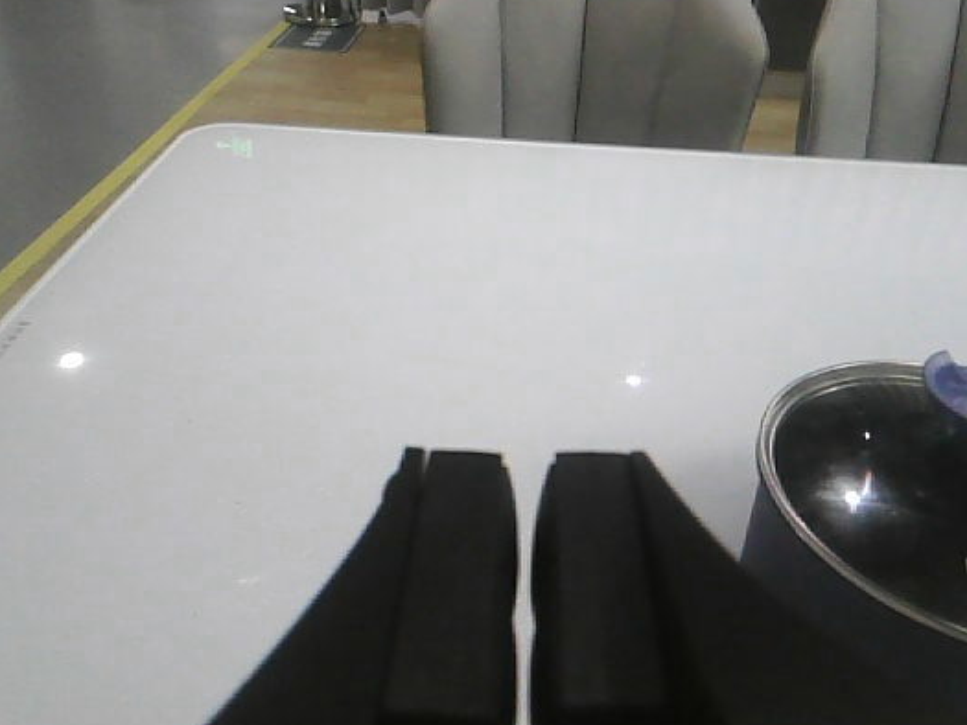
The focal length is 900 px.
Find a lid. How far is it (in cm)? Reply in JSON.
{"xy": [951, 486], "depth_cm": 35.3}
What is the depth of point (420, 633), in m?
0.081
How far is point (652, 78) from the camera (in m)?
1.318
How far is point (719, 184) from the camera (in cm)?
84.1
